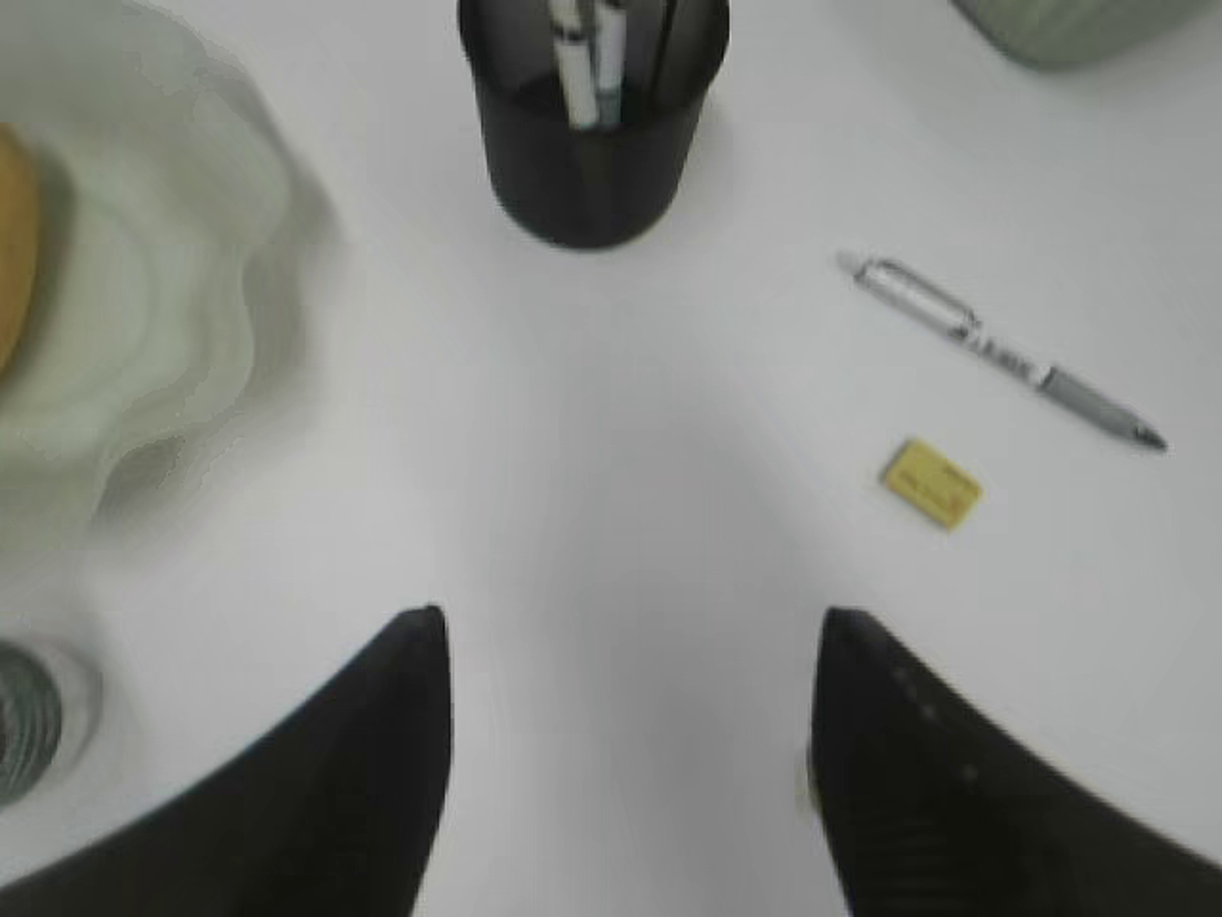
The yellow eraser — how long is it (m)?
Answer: around 0.032 m
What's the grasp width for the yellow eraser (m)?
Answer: around 0.020 m
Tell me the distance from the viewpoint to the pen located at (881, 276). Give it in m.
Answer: around 0.369 m
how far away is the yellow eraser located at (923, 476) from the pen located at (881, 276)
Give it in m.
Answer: around 0.080 m
